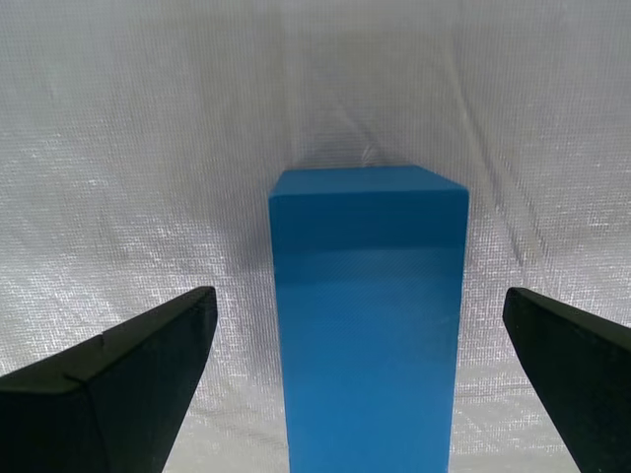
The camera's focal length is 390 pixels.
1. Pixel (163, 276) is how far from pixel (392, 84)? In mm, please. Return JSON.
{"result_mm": 87}
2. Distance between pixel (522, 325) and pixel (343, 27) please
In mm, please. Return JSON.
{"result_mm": 89}
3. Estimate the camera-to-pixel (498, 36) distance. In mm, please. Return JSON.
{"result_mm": 99}
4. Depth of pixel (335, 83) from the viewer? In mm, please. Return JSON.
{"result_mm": 103}
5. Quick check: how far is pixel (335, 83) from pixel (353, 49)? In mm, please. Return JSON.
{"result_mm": 9}
